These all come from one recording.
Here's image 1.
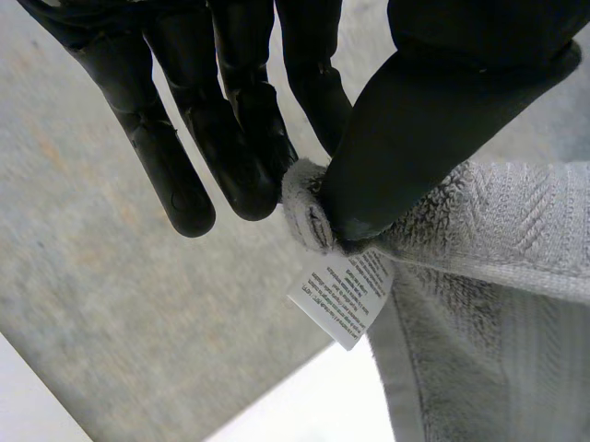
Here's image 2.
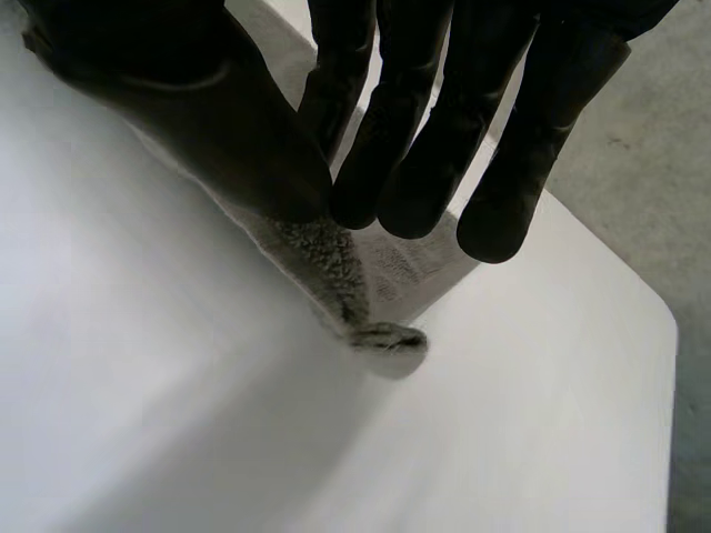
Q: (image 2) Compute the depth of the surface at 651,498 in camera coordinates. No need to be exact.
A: Measured from the camera, the surface at 651,498 is 39 cm away.
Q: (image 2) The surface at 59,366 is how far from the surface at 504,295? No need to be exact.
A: The direct distance between the surface at 504,295 and the surface at 59,366 works out to 39 cm.
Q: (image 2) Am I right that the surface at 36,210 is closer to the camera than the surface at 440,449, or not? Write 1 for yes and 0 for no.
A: 1
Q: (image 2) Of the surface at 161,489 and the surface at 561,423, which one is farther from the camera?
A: Looking at the surface at 561,423 and the surface at 161,489, the one further back is the surface at 561,423.
